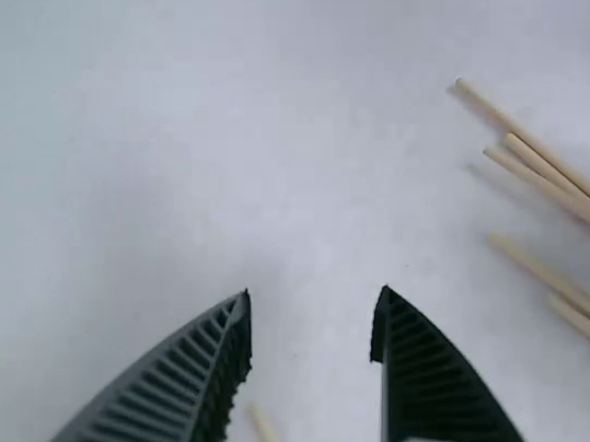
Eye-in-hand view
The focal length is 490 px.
How far does the camera sit from the spot at pixel (x=102, y=158)?
Answer:
Around 0.252 metres.
What's the z-distance of the spot at pixel (x=128, y=253) from the camera?
Answer:
Around 0.226 metres.
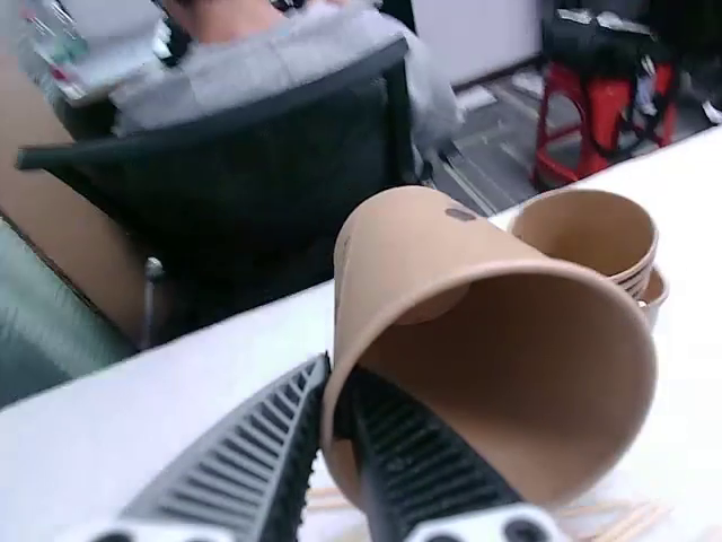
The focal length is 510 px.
How far does the camera sit from the spot at pixel (x=467, y=23)?
Answer:
Around 2.142 metres.
What's the z-distance of the spot at pixel (x=85, y=429) from the camera?
Answer:
Around 0.500 metres.
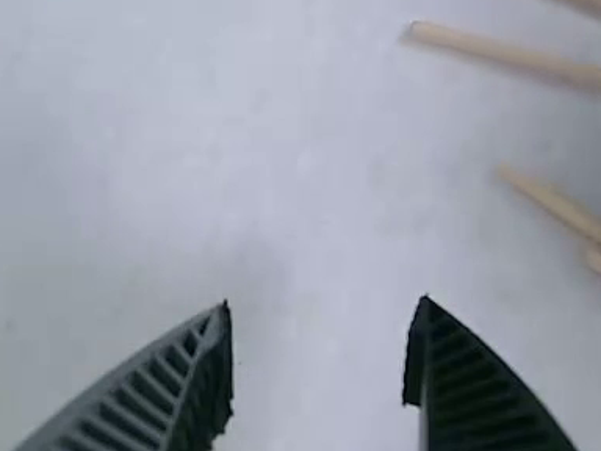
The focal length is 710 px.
How far does the camera sit from the spot at pixel (x=465, y=74)?
Answer:
Around 0.223 metres.
What's the z-distance of the spot at pixel (x=85, y=99) from the camera?
Answer:
Around 0.235 metres.
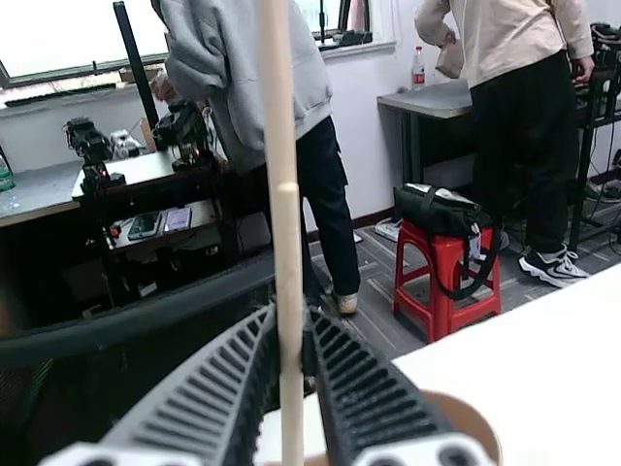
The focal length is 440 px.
How far does the camera sit from the spot at pixel (x=81, y=109)?
Answer:
Around 1.760 metres.
What's the z-distance of the spot at pixel (x=206, y=37) from the camera?
Answer:
Around 1.081 metres.
